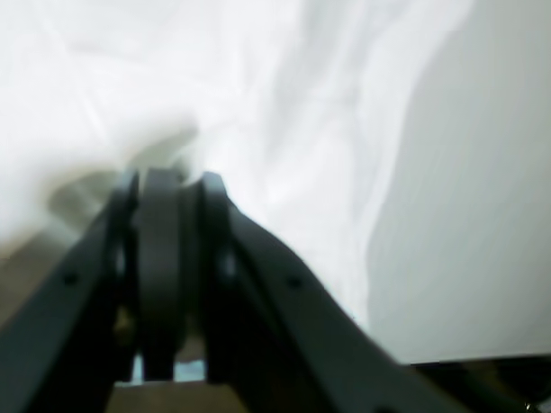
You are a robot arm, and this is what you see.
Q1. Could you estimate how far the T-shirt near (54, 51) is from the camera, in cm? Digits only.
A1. 13.7

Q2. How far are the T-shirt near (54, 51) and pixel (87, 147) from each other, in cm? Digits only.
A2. 2.9

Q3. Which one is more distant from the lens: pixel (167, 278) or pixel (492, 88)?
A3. pixel (492, 88)

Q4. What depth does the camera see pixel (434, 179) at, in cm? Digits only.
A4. 25.0

